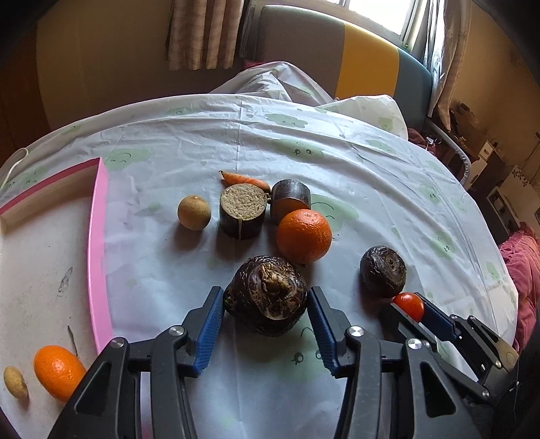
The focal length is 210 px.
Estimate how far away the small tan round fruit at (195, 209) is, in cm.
14.8
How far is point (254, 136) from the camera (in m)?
0.243
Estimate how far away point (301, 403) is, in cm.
9.3
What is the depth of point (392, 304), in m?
0.125
